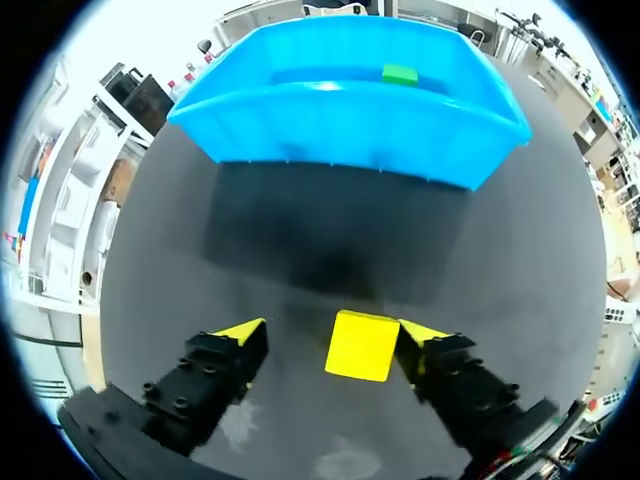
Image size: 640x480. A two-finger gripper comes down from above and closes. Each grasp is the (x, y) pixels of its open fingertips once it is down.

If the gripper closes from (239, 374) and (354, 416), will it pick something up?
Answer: No

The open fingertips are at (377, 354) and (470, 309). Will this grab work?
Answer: No

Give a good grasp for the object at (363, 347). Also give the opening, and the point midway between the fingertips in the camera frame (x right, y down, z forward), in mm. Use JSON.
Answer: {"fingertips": [[316, 330], [405, 346]], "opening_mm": 53, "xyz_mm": [18, 54, 110]}

